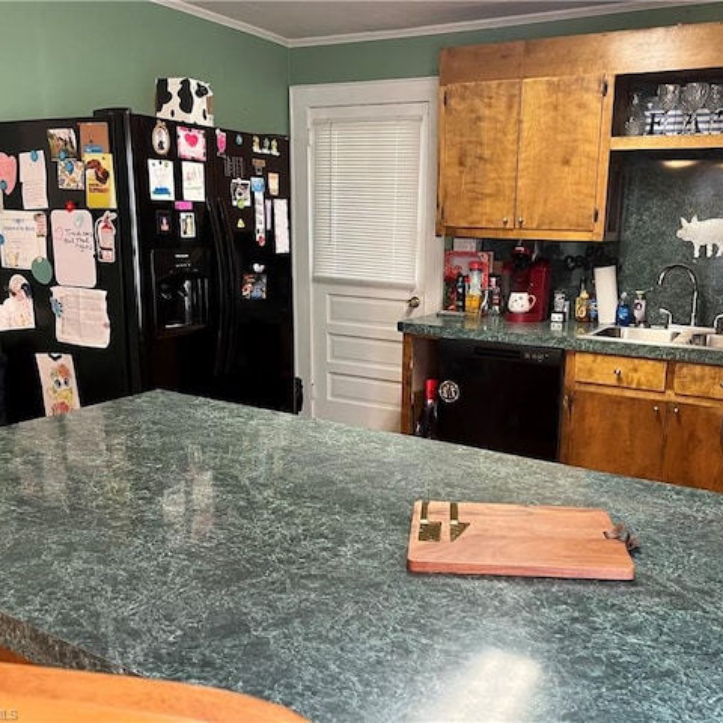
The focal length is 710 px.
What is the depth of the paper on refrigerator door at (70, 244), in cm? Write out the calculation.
Edge pixels: (72, 210), (77, 287)
True span ≈ 30.0 cm
Span in the image = √((77 − 72)² + (287 − 210)²) = 77 px
Distance from the camera = focal length × true span ÷ span in the image = 710 × 30.0 ÷ 77 = 276.6 cm
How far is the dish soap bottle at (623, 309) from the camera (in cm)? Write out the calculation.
Edge pixels: (624, 291), (624, 326)
True span ≈ 17.3 cm
Span in the image = 326 − 291 = 35 px
Distance from the camera = focal length × true span ÷ span in the image = 710 × 17.3 ÷ 35 = 350.9 cm
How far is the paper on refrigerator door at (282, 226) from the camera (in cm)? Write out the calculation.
Edge pixels: (279, 198), (283, 254)
True span ≈ 27.0 cm
Span in the image = √((283 − 279)² + (254 − 198)²) = 56 px
Distance from the camera = focal length × true span ÷ span in the image = 710 × 27.0 ÷ 56 = 342.3 cm
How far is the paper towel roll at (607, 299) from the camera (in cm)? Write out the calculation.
Edge pixels: (604, 266), (608, 325)
True span ≈ 29.9 cm
Span in the image = √((608 − 604)² + (325 − 266)²) = 59 px
Distance from the camera = focal length × true span ÷ span in the image = 710 × 29.9 ÷ 59 = 359.8 cm
